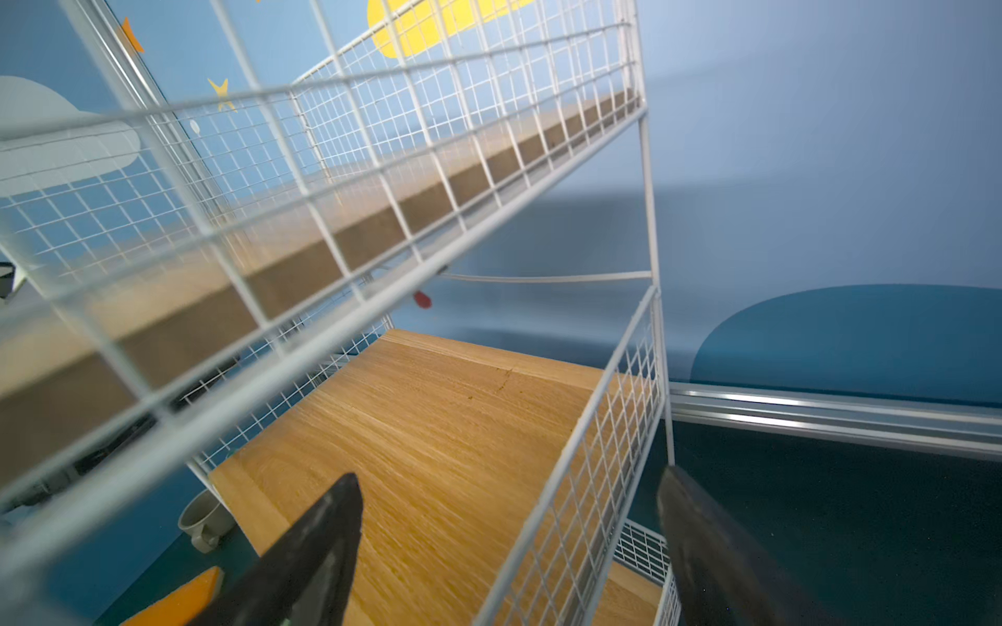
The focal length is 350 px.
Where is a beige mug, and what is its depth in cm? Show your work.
Pixel: (206, 520)
Edge pixels: (189, 503), (220, 539)
Apparent size = √((220 - 189)² + (539 - 503)²) = 48 px
True size ≈ 7.6 cm
Depth = focal length · true size / apparent size = 350 · 7.6 / 48 = 55.4 cm
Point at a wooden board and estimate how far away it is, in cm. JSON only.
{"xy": [443, 418], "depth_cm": 25.5}
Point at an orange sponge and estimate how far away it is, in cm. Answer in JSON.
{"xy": [182, 605], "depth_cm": 46.4}
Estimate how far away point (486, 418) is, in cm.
24.3
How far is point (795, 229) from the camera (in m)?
0.319
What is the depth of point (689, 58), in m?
0.293
